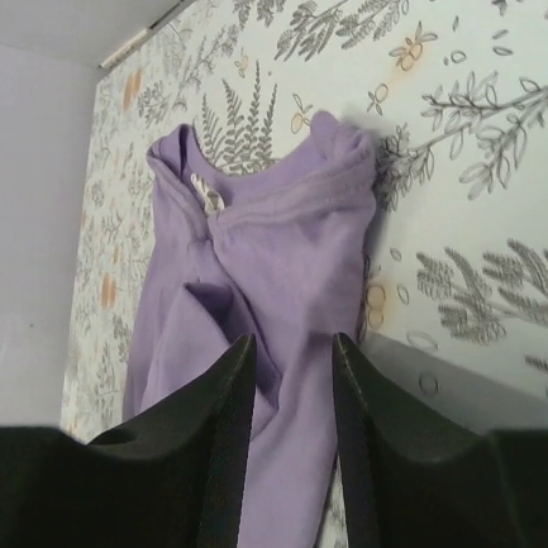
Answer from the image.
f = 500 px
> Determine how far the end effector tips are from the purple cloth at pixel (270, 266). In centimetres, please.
4.9
